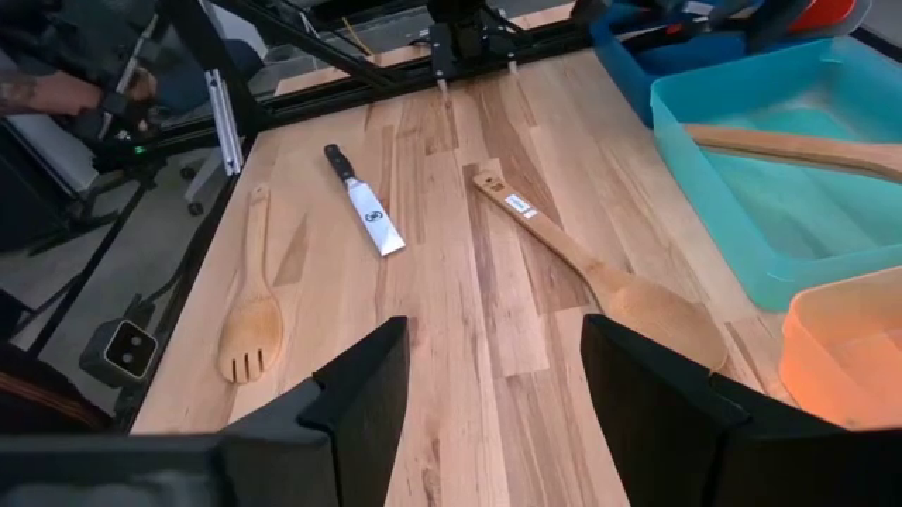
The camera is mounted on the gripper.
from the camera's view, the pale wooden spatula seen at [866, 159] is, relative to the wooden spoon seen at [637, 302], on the right.
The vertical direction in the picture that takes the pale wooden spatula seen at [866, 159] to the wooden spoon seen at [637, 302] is down.
